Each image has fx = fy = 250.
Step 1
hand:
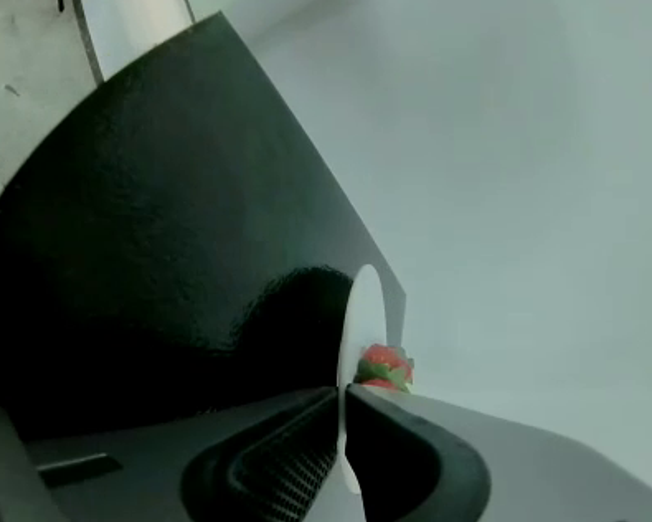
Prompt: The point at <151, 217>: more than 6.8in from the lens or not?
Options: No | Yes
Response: No

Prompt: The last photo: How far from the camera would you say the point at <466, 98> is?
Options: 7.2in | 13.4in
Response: 13.4in

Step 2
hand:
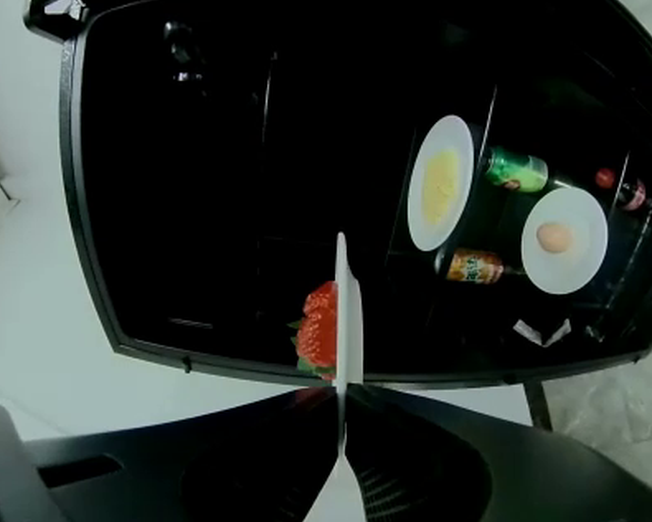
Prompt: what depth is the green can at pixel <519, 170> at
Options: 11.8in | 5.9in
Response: 11.8in

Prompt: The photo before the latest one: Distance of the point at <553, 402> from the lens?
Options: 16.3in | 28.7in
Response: 16.3in

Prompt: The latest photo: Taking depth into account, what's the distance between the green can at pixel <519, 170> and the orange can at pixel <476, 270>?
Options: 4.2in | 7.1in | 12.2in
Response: 7.1in

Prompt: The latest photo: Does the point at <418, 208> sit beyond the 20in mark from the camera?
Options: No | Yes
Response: No

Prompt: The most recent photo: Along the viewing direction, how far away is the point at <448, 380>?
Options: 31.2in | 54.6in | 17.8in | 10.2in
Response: 10.2in

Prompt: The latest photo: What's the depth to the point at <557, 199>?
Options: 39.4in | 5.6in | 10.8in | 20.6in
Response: 10.8in

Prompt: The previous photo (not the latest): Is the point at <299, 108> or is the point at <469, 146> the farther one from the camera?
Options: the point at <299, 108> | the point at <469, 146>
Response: the point at <299, 108>

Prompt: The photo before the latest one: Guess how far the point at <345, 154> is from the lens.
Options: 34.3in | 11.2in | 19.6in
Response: 19.6in

